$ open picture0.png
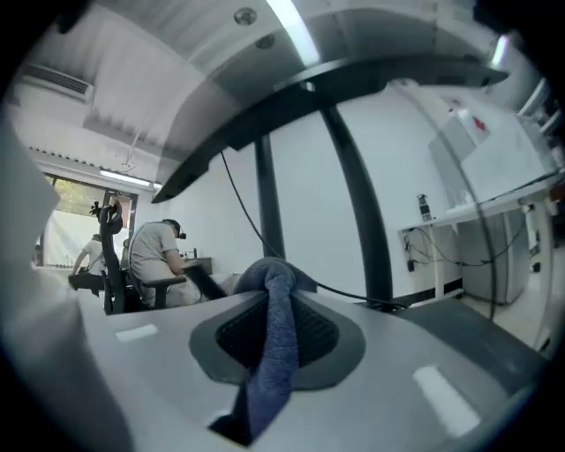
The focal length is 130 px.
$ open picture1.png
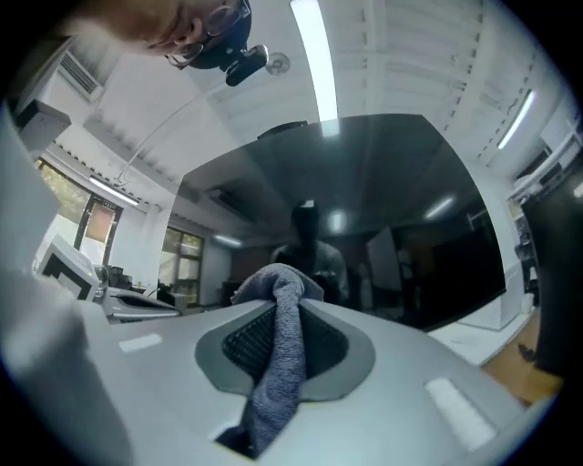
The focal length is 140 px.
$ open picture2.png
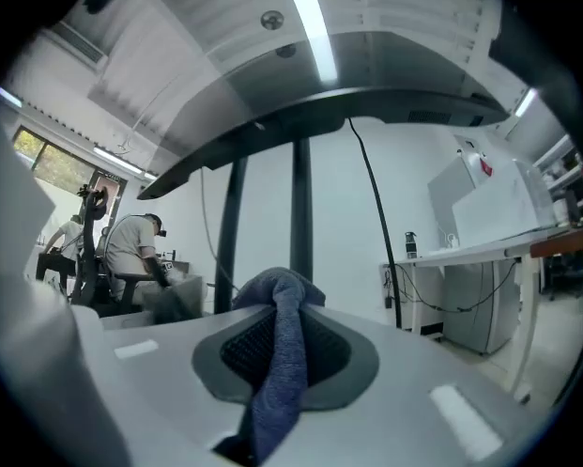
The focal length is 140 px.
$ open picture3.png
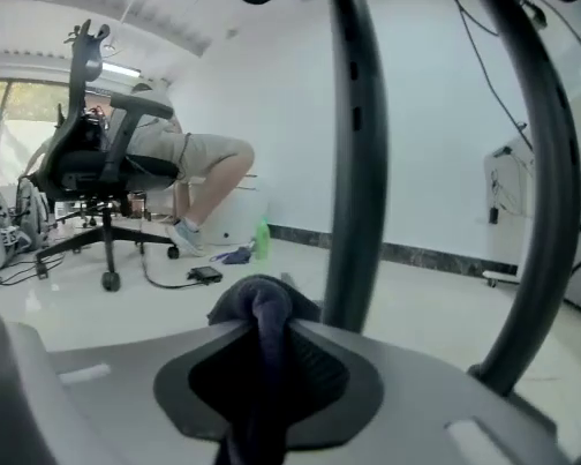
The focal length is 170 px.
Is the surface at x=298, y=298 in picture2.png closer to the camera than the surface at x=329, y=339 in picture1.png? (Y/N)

N.

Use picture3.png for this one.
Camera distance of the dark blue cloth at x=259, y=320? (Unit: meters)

0.093 m.

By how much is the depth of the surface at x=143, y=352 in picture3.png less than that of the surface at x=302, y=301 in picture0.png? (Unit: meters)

0.035 m.

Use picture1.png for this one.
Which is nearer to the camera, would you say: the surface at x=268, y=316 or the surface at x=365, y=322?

The surface at x=365, y=322.

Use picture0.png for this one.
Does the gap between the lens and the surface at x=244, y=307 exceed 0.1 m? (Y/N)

N.

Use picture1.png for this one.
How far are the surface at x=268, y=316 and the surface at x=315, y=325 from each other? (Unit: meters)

0.033 m.

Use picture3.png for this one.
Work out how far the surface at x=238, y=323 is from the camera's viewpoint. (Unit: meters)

0.092 m.

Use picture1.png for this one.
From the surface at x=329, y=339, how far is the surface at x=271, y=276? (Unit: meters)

0.059 m.

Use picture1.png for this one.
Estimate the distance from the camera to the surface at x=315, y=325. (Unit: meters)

0.075 m.

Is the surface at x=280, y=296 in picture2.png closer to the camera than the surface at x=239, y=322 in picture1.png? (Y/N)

N.

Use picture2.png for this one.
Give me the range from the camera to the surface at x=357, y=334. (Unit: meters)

0.056 m.

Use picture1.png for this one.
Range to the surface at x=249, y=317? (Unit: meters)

0.070 m.

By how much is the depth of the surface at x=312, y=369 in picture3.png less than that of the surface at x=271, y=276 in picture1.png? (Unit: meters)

0.032 m.

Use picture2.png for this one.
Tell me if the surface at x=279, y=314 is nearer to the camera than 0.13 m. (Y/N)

Y.

